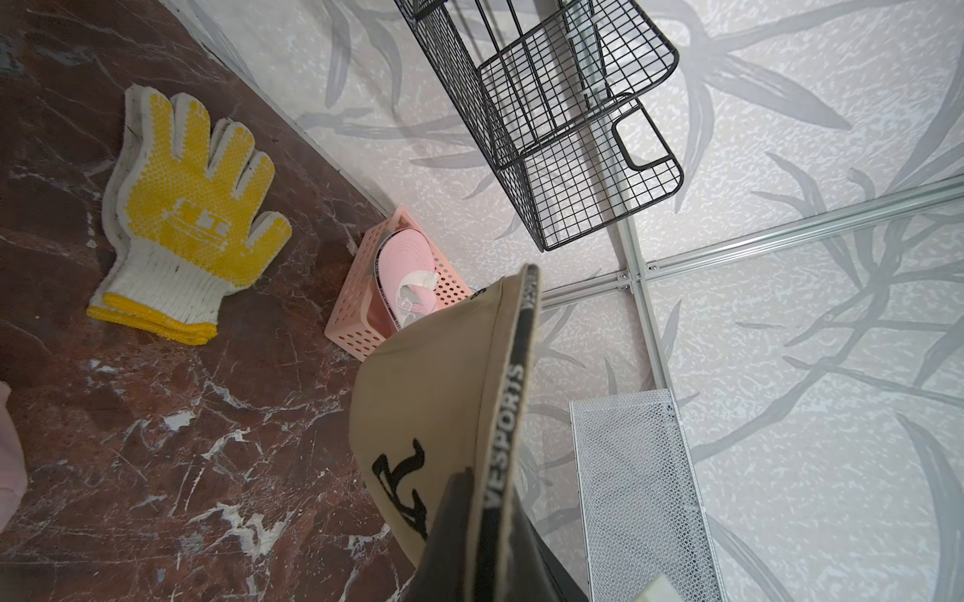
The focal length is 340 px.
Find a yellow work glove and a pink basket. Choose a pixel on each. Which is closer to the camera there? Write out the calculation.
Yellow work glove: pixel (199, 254), depth: about 31.9 cm
Pink basket: pixel (359, 327), depth: about 40.7 cm
Comparison: 31.9 < 40.7
Closer to the camera: yellow work glove
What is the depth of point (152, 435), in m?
0.27
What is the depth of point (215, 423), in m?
0.31
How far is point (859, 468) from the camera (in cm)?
51.9
